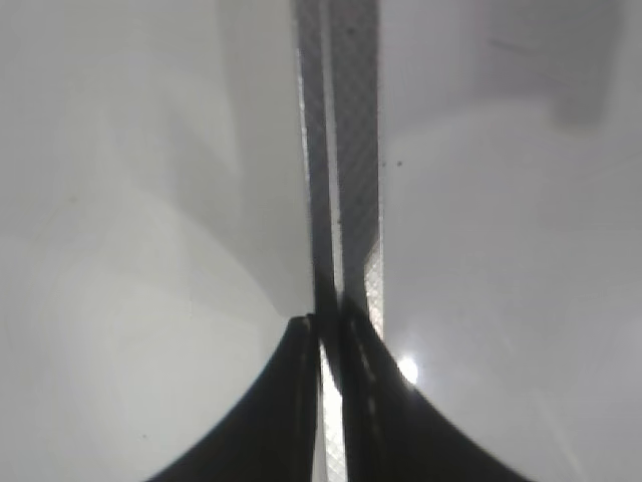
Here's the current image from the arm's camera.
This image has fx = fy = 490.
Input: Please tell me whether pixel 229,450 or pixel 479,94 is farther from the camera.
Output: pixel 479,94
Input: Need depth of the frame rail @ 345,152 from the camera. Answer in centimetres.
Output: ~11.1 cm
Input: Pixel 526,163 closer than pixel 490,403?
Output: yes
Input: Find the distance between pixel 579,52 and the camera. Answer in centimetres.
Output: ~9.9 cm
